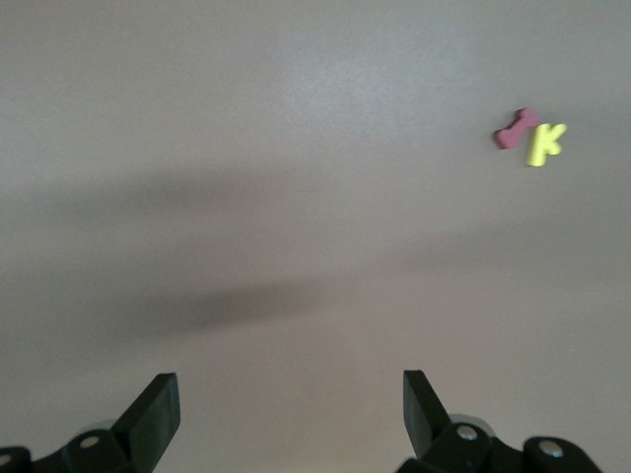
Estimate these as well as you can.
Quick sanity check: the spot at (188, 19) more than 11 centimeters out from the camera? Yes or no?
Yes

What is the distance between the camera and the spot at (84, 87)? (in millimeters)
Approx. 255 millimeters

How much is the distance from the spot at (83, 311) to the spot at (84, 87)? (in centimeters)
Approx. 16.8 centimeters

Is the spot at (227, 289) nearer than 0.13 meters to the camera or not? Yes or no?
No

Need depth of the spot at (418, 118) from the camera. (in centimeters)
Approx. 28.5 centimeters

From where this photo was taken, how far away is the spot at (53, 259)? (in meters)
Approx. 0.284 meters

